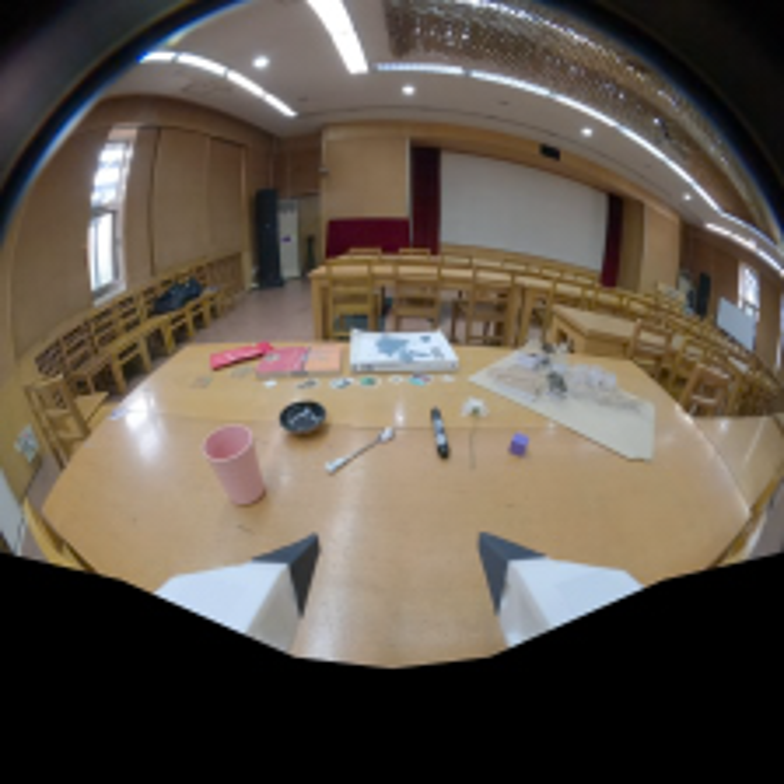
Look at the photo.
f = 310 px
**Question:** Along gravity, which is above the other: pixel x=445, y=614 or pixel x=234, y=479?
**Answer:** pixel x=234, y=479

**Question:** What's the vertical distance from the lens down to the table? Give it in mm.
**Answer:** 359 mm

